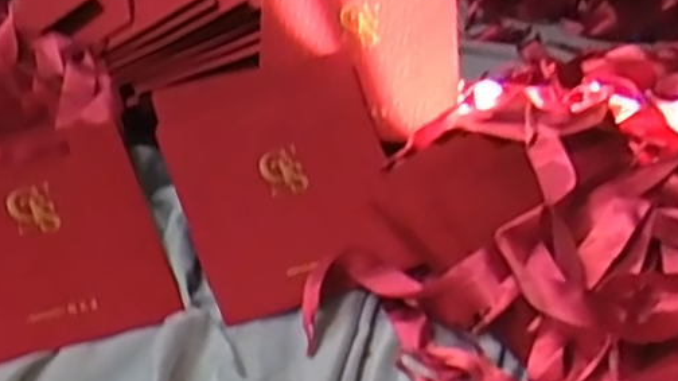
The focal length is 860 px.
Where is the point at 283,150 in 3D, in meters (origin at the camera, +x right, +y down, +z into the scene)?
(-0.037, -0.026, 0.564)

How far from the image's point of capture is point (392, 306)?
54.0 cm

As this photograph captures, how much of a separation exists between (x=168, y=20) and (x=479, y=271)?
308 millimetres

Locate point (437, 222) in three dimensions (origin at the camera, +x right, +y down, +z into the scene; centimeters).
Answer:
(5.7, 2.0, 51.6)

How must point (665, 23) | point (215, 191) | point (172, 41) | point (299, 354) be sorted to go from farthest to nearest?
point (665, 23) → point (172, 41) → point (215, 191) → point (299, 354)

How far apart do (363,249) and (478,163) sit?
0.09 metres

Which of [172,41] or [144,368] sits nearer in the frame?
[144,368]

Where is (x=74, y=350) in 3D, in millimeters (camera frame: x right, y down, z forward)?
(-147, 89, 460)

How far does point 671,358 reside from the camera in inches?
17.92

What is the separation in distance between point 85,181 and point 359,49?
0.21 metres

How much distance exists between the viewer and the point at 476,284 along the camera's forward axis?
1.643 feet

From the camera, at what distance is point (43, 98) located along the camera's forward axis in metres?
0.54

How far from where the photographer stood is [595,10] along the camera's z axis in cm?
98.8

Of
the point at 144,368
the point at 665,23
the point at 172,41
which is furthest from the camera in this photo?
the point at 665,23

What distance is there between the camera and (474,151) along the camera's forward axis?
21.86 inches

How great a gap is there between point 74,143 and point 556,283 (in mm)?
296

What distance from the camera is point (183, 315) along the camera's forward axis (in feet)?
1.58

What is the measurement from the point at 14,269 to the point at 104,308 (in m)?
0.06

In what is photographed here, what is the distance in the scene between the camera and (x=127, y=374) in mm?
440

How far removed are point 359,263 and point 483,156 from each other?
0.10 metres

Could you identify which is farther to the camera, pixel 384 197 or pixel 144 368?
pixel 384 197

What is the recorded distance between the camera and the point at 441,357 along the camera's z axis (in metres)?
0.50

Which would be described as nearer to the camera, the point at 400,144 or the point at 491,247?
the point at 491,247
